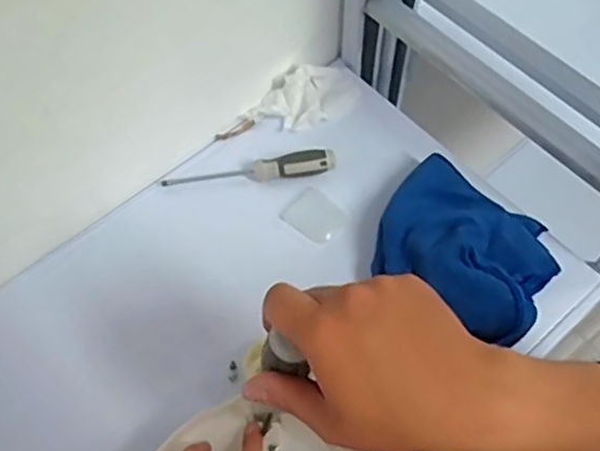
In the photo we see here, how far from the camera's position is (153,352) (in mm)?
629

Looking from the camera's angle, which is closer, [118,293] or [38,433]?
[38,433]

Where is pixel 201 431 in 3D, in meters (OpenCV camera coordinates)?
(-0.083, 0.172, 0.542)

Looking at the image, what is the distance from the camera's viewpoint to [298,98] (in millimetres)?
746

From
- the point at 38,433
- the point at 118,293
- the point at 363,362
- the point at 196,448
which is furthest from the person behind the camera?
the point at 118,293

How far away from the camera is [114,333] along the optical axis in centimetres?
64.4

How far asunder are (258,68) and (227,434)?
418 mm

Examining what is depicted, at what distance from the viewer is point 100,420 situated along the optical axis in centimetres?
59.8

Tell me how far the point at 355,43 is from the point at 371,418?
55.1 cm

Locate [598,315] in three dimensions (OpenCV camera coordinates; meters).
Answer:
(0.790, 0.237, 1.712)

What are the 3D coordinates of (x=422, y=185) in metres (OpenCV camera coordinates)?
(0.126, -0.041, 0.667)

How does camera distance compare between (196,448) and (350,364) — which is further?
(196,448)

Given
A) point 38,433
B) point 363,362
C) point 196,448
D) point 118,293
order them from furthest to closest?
1. point 118,293
2. point 38,433
3. point 196,448
4. point 363,362

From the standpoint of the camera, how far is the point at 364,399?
0.321 meters

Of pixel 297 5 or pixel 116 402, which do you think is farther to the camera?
pixel 297 5

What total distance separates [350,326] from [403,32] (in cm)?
46.1

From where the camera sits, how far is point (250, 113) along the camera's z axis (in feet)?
2.465

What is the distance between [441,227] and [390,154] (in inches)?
5.31

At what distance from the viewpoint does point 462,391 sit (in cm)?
31.7

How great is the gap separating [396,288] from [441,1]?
0.472 m

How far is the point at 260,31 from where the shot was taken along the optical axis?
2.399ft

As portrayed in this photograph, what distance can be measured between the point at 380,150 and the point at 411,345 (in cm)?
42.5

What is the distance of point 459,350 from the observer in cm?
32.4
